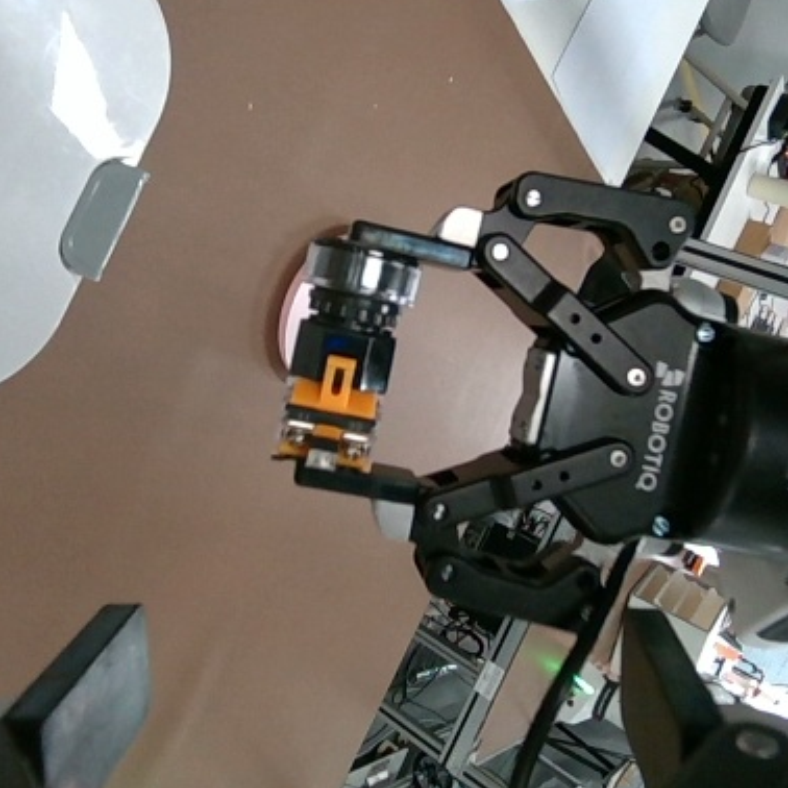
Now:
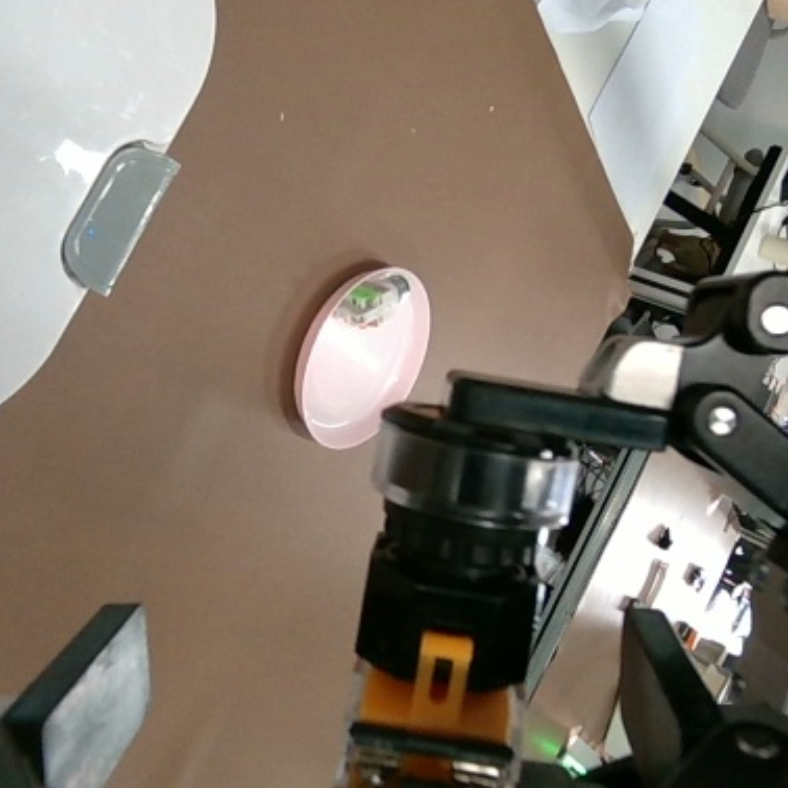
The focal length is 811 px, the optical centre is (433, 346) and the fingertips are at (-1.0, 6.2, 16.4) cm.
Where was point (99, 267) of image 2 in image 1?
[90, 259]
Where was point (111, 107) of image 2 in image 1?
[90, 135]
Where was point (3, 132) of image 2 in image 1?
[8, 164]
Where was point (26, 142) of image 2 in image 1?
[26, 170]
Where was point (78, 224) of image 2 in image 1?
[70, 227]
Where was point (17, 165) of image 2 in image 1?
[21, 187]
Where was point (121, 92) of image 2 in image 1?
[98, 123]
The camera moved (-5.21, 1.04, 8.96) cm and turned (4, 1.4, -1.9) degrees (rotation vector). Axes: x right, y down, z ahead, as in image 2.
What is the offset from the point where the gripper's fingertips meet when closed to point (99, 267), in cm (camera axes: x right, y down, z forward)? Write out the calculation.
Same point in image 1: (90, 259)
Lens distortion: small
Corrected for the turn = (90, 259) rotated by (-4, -1.4, 1.9) degrees = (71, 304)
Disparity in y = 304 - 267 = 37 px
Pixels from centre = 304 - 346 = -42 px
Depth = (focal length · move down - pixels from centre · move ahead) / disparity = (811 · 1.04 - (-42) · 8.96) / 37 = (843.44 - (-376.32)) / 37 = 1219.76 / 37 = 33.0 cm
Right of the camera = (x - centre x) · depth / focal length = (99 - 433) · 33.0 / 811 = -13.6 cm
Down from the camera = (y - centre y) · depth / focal length = (267 - 346) · 33.0 / 811 = -3.2 cm
Offset = (right, down, depth) - fingertips = (-13.6, -3.2, 33.0) - (-1.0, 6.2, 16.4) = (-12.6, -9.4, 16.6) cm
Between the fingers? no
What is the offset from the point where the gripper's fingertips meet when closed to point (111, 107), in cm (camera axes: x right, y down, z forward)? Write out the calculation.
Same point in image 1: (90, 135)
Lens distortion: small
Corrected for the turn = (90, 135) rotated by (-4, -1.4, 1.9) degrees = (78, 181)
Disparity in y = 181 - 107 = 74 px
Pixels from centre = 181 - 346 = -165 px
Depth = (focal length · move down - pixels from centre · move ahead) / disparity = (811 · 1.04 - (-165) · 8.96) / 74 = (843.44 - (-1478.4)) / 74 = 2321.84 / 74 = 31.4 cm
Right of the camera = (x - centre x) · depth / focal length = (111 - 433) · 31.4 / 811 = -12.5 cm
Down from the camera = (y - centre y) · depth / focal length = (107 - 346) · 31.4 / 811 = -9.3 cm
Offset = (right, down, depth) - fingertips = (-12.5, -9.3, 31.4) - (-1.0, 6.2, 16.4) = (-11.5, -15.5, 15.0) cm
Between the fingers? no
